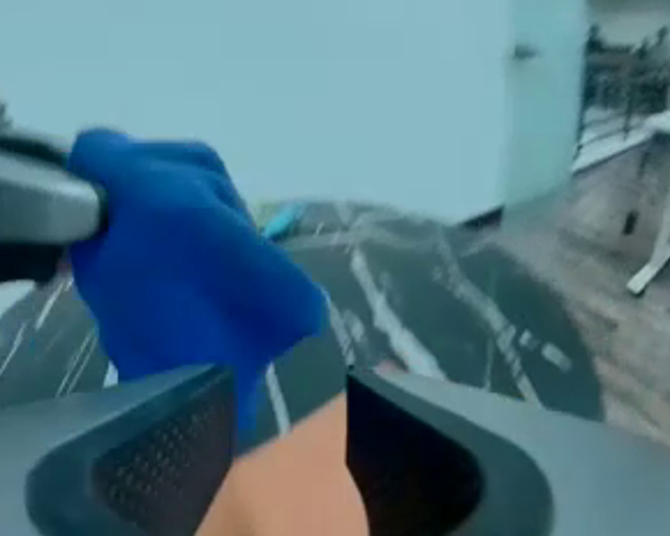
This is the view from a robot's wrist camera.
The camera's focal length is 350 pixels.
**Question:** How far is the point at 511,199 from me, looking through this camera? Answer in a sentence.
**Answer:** I'd say 203.1 cm.

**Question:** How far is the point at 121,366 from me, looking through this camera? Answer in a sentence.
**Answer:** I'd say 13.8 cm.

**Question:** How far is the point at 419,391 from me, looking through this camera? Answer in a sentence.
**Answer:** I'd say 9.6 cm.

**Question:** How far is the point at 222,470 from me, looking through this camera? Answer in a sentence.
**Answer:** I'd say 11.2 cm.

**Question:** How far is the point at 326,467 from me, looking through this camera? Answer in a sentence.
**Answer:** I'd say 20.2 cm.

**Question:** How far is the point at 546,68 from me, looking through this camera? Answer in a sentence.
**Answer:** I'd say 170.9 cm.

